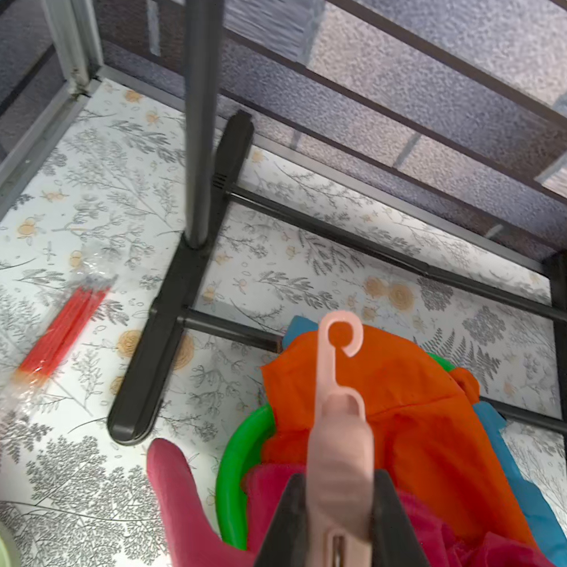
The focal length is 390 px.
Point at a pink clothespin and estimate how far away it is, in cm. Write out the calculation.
Pixel: (332, 444)
Endpoints: (307, 462), (373, 463)
Apparent span = √((373 − 307)² + (463 − 462)²) = 66 px
True span ≈ 1.4 cm
Distance from the camera = focal length × true span ÷ apparent span = 390 × 1.4 ÷ 66 = 8.3 cm
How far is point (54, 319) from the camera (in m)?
0.384
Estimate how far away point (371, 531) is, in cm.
7.7
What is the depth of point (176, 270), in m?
0.407
